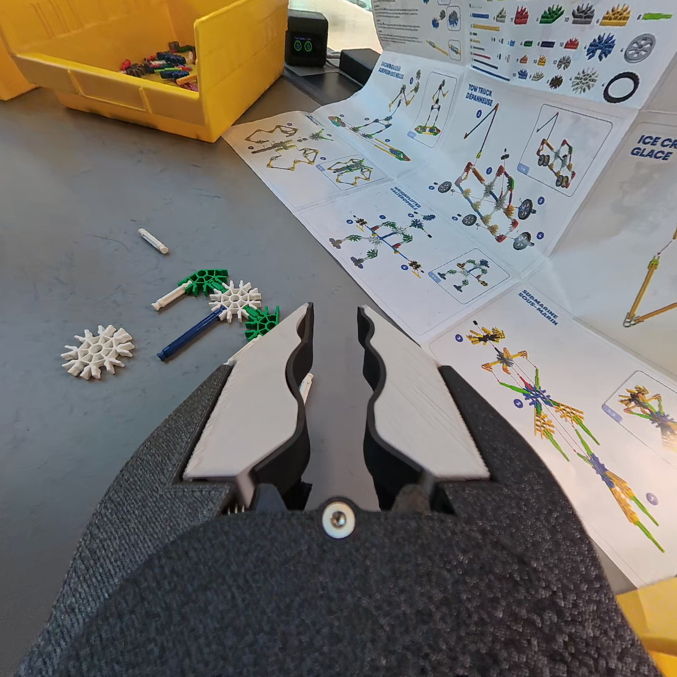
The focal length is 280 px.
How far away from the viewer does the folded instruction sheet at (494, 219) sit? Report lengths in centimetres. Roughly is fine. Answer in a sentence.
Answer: The folded instruction sheet at (494, 219) is at a depth of 30 cm.
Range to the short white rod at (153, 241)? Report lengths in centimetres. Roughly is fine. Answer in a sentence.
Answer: From the look of it, the short white rod at (153, 241) is 24 cm from the camera.
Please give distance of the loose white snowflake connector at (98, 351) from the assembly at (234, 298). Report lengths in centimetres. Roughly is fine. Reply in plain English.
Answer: Straight-line distance, the loose white snowflake connector at (98, 351) to the assembly at (234, 298): 9 cm.
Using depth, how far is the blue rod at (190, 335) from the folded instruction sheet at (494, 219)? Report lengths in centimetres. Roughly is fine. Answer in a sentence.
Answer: A string stretched from the blue rod at (190, 335) to the folded instruction sheet at (494, 219) would measure 32 cm.
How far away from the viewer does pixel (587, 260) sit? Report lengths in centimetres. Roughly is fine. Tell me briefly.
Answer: Pixel (587, 260) is at a depth of 24 cm.
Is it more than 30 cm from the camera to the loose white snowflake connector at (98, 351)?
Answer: no
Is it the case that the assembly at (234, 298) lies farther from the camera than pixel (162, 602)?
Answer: yes
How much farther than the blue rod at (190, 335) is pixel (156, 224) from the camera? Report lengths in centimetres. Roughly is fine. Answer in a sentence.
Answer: Along the depth axis, pixel (156, 224) lies beyond the blue rod at (190, 335) by 6 cm.
